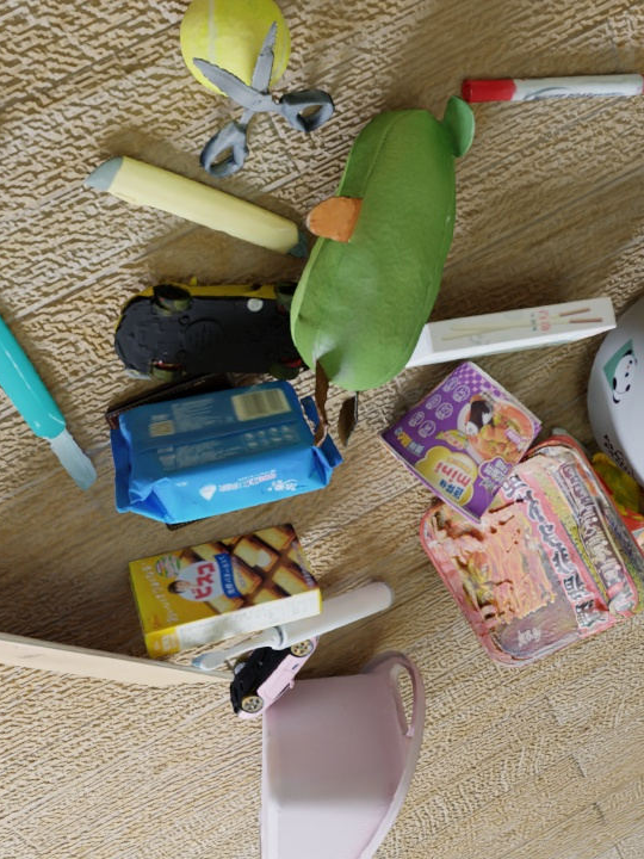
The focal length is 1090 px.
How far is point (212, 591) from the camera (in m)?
0.871
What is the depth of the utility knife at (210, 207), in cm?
74.2
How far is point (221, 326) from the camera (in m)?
0.761
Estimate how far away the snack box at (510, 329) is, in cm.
85.6
